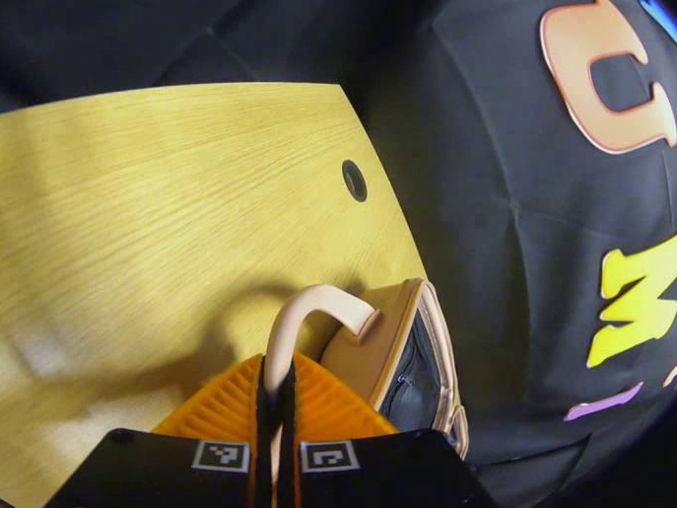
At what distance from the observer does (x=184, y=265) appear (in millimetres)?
122

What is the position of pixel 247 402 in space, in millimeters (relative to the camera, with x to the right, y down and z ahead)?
(-30, 62, 98)

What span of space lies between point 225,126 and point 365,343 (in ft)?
0.545

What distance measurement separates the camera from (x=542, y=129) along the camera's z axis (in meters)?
0.329

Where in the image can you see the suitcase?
(389, 339)

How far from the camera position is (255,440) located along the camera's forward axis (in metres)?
0.078

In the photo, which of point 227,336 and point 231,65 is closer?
point 227,336

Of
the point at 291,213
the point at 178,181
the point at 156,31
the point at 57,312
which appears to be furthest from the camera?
the point at 156,31

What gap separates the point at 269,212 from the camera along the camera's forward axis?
180 millimetres

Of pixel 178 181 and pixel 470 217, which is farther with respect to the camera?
pixel 470 217

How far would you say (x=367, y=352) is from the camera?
170mm

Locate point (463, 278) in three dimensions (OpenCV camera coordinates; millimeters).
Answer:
(210, 50, 492)

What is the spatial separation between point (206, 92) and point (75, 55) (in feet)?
1.020

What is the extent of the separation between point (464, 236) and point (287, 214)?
1.113 ft

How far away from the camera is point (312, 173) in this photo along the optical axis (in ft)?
0.783

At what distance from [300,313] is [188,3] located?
0.418m

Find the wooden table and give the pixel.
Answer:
[69,211]

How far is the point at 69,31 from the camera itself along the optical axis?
0.583 ft

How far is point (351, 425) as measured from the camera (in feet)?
0.290
